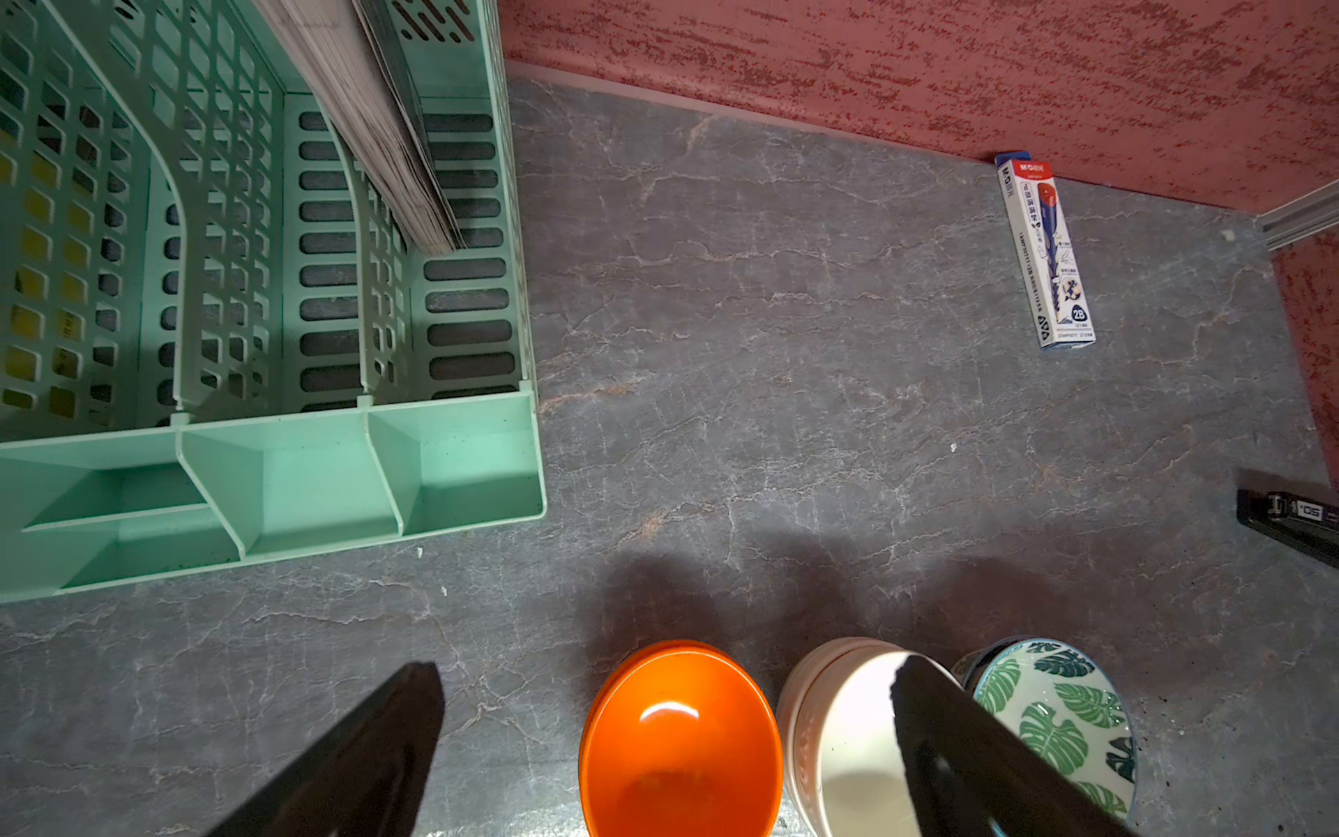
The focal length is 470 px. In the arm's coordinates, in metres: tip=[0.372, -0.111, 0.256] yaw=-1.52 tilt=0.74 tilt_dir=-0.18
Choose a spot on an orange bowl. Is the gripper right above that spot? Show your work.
Orange bowl: at (681, 742)
Where the gripper would land: (595, 582)
Error right in the image ≈ 0.055 m
Error up in the image ≈ -0.090 m
Image right, in the arm's axes = (cos(yaw), sin(yaw)) = (cos(-1.52), sin(-1.52)) = (0.051, -0.999)
Image up, in the arm's axes = (-sin(yaw), cos(yaw)) = (0.999, 0.051)
Move = error right × image right + error up × image up = 0.055 × (0.051, -0.999) + (-0.090) × (0.999, 0.051) = (-0.087, -0.060) m
Goal = tip + move = (0.372, -0.111) + (-0.087, -0.060) = (0.285, -0.171) m
Length of the move = √((-0.087)² + (-0.060)²) = 0.106 m
Lined up (within 0.02 m)? 0.106 ≥ 0.02, so no
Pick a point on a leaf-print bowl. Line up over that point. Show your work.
Leaf-print bowl: at (1039, 684)
Where the gripper would land: (595, 582)
Error right in the image ≈ 0.318 m
Error up in the image ≈ -0.071 m
Image right, in the arm's axes = (cos(yaw), sin(yaw)) = (cos(-1.52), sin(-1.52)) = (0.051, -0.999)
Image up, in the arm's axes = (-sin(yaw), cos(yaw)) = (0.999, 0.051)
Move = error right × image right + error up × image up = 0.318 × (0.051, -0.999) + (-0.071) × (0.999, 0.051) = (-0.055, -0.321) m
Goal = tip + move = (0.372, -0.111) + (-0.055, -0.321) = (0.317, -0.432) m
Length of the move = √((-0.055)² + (-0.321)²) = 0.326 m
Already lined up (within 0.02 m)? 0.326 ≥ 0.02, so no
